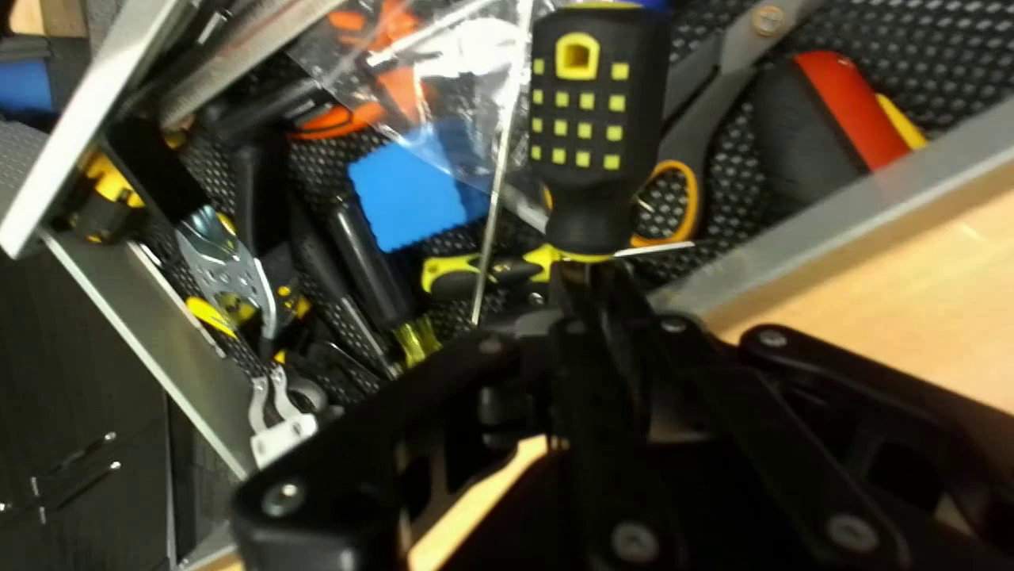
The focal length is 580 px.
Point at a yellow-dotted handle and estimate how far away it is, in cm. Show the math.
Location: (599, 126)
Endpoints: (529, 123), (660, 133)
Span in the image = sqrt((660 - 529)**2 + (133 - 123)**2) = 131 px
Real span ~ 3.1 cm
Depth = focal length * real span / span in the image = 580 * 3.1 / 131 = 13.7 cm
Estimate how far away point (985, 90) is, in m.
0.211
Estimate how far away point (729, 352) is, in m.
0.127
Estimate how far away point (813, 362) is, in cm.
11.3
